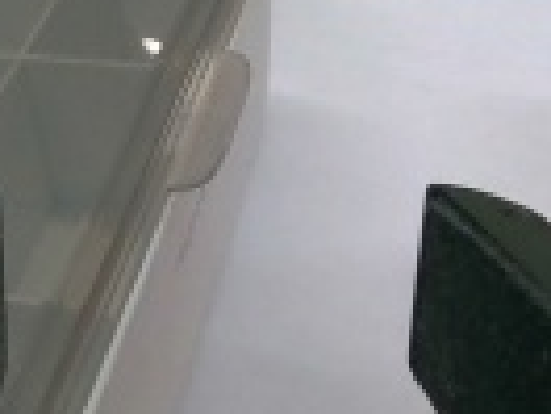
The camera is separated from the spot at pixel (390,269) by 26 cm.
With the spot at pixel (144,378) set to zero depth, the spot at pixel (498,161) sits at 11 cm.
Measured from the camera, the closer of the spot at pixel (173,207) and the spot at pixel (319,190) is the spot at pixel (173,207).
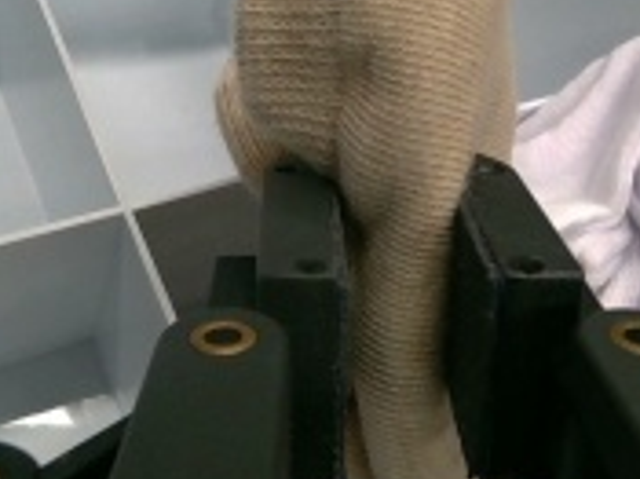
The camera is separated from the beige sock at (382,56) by 8 cm.
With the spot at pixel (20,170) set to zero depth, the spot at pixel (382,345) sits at -9 cm.
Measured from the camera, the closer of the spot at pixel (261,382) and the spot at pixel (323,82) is the spot at pixel (261,382).
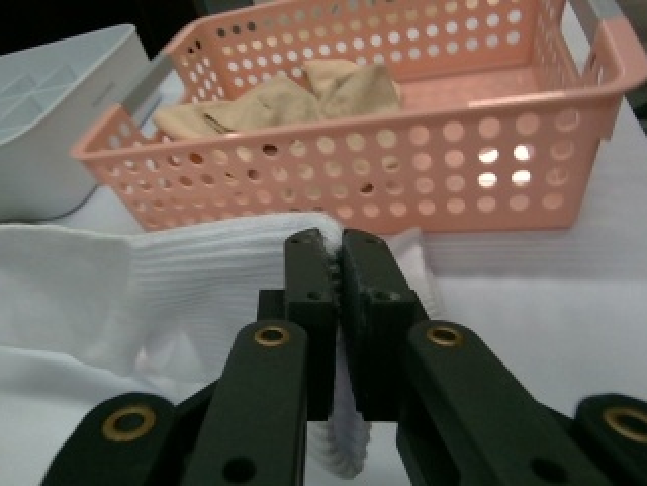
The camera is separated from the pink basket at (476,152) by 21 cm.
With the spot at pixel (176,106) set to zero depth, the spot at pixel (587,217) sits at -10 cm.
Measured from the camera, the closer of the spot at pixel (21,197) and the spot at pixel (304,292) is the spot at pixel (304,292).
